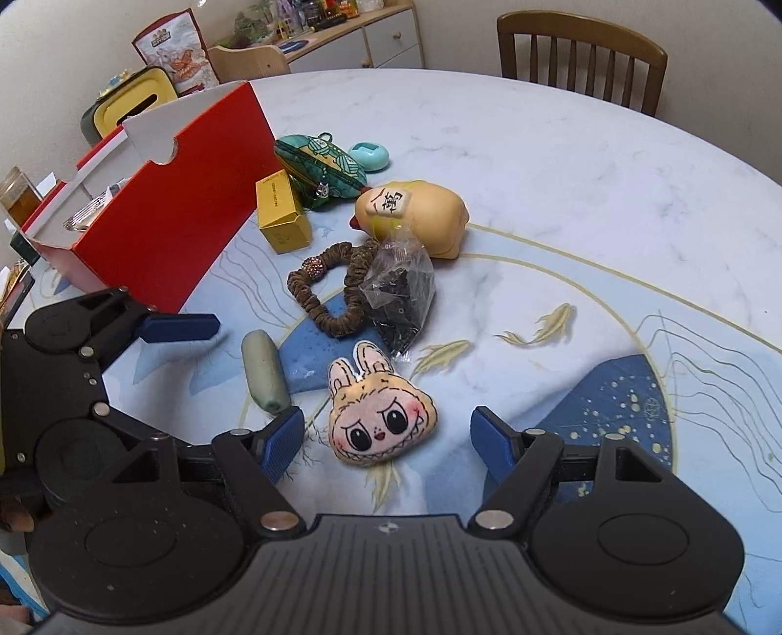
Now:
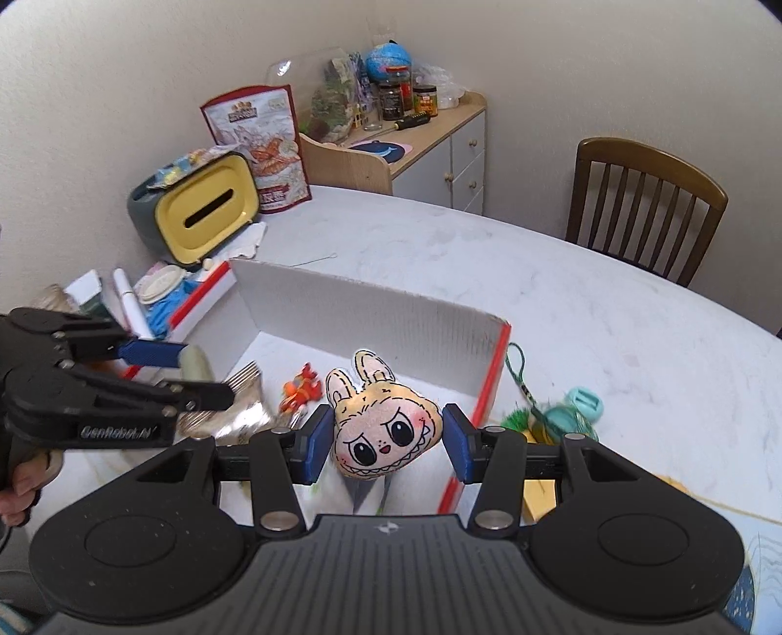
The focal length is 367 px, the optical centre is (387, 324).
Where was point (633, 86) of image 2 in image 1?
out of view
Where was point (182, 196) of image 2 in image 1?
[114, 104]
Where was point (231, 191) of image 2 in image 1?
[154, 95]
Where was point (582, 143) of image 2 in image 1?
[501, 17]
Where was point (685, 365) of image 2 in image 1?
[529, 132]
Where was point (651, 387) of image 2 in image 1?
[468, 145]
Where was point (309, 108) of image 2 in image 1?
[231, 27]
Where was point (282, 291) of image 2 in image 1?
[151, 132]
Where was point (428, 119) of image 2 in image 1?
[345, 20]
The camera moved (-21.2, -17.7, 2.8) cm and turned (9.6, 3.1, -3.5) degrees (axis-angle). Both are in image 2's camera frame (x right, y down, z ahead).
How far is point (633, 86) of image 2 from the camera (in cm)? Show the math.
In image 1: out of view, so can't triangulate
Depth by eye: about 65.5 cm
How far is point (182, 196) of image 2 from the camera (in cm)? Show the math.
In image 1: (114, 104)
Lens distortion: too large to triangulate
Depth by eye: about 45.3 cm
